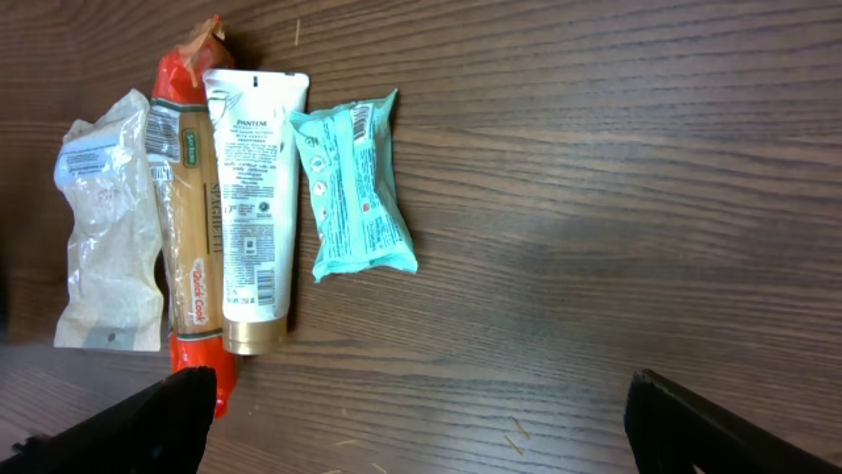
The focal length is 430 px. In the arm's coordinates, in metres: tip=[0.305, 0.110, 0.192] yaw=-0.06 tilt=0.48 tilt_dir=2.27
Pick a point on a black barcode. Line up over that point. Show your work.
Black barcode: at (162, 123)
Spot straight below the gripper: (520, 262)
Gap right in the image ≈ -0.253 m
Gap up in the image ≈ 0.097 m
Image right, in the arm's axes = (cos(yaw), sin(yaw)) = (cos(-0.06), sin(-0.06)) = (0.998, -0.060)
Image up, in the arm's axes = (-sin(yaw), cos(yaw)) = (0.060, 0.998)
Move = gap right * image right + gap up * image up = -0.253 * (0.998, -0.060) + 0.097 * (0.060, 0.998) = (-0.247, 0.112) m
Target = tip + move = (0.305, 0.110) + (-0.247, 0.112) = (0.058, 0.222) m
Length of the move = sqrt((-0.247)^2 + 0.112^2) = 0.271 m
Lined up already (within 0.02 m)? 0.271 >= 0.02, so no
